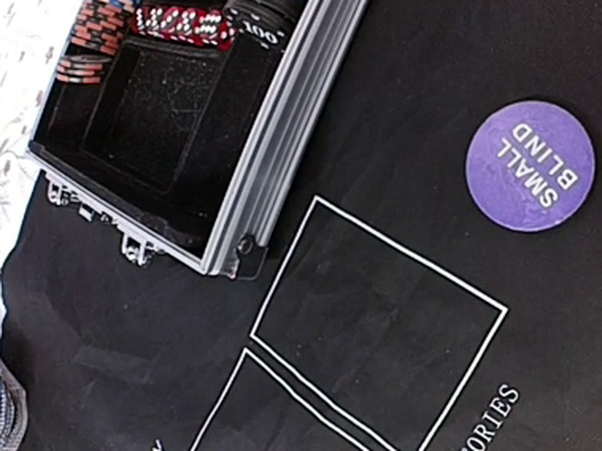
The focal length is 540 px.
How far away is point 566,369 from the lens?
0.526 feet

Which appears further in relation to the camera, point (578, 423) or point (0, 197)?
point (0, 197)

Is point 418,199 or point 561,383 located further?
point 418,199

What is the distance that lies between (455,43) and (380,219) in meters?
0.08

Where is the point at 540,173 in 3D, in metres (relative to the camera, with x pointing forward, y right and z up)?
(0.171, 0.081, 0.019)

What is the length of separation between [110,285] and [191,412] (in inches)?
3.85

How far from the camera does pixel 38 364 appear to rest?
0.36 meters

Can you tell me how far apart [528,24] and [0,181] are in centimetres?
45.4

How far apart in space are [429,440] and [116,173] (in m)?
0.20

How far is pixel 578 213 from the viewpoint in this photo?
6.48 inches

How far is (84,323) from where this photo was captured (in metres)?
0.33

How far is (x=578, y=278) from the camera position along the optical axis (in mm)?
162

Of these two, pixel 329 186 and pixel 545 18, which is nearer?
pixel 545 18

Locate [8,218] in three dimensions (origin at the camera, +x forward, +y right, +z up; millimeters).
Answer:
(431, -257, 11)

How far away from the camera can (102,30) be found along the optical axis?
0.29m

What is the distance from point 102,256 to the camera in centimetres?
31.9

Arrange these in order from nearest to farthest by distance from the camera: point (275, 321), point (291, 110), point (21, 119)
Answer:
1. point (291, 110)
2. point (275, 321)
3. point (21, 119)

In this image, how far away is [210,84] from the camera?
0.878 ft

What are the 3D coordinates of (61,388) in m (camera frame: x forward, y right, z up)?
(0.342, -0.169, -0.109)

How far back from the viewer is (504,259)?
0.18 meters

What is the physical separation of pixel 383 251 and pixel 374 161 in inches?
1.45

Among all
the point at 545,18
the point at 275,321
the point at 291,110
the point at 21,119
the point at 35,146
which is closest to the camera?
the point at 545,18

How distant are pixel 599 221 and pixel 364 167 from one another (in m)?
0.10
